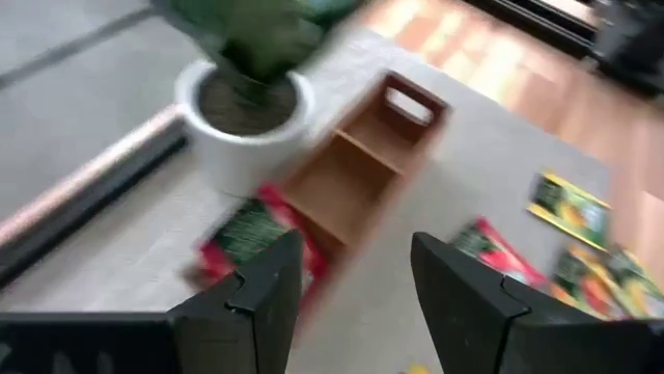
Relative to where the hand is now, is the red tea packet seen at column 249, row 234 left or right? I'd say left.
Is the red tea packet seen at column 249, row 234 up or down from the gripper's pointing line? You'd move down.
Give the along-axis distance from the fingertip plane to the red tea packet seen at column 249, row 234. That'd be 9.8 centimetres.
